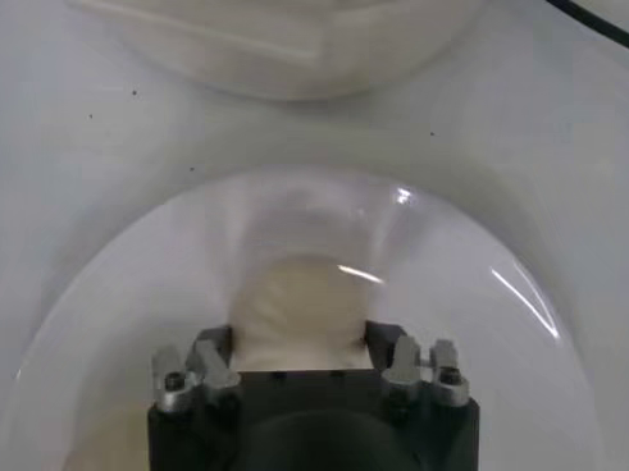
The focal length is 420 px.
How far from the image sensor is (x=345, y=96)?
27.2 cm

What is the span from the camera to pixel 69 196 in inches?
9.48

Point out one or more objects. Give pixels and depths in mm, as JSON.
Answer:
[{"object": "plate", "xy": [122, 307], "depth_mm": 221}]

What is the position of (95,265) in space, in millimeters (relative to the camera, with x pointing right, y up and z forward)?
(-115, -16, 214)

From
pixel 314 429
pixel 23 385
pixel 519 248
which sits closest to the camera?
pixel 314 429

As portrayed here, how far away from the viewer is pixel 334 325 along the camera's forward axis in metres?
0.226

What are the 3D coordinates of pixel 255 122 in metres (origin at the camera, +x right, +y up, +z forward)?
(-0.037, 0.070, 0.262)

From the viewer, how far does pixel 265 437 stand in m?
0.123

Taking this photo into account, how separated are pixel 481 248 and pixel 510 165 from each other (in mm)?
68

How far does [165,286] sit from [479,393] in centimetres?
19.1

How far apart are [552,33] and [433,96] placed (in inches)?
3.93

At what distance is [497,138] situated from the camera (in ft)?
0.926

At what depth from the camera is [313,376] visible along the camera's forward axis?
0.514 feet

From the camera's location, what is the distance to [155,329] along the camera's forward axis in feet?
0.750

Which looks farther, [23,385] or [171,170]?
[171,170]

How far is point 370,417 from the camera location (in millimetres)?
136

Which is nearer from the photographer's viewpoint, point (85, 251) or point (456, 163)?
point (85, 251)

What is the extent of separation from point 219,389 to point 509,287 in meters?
0.183
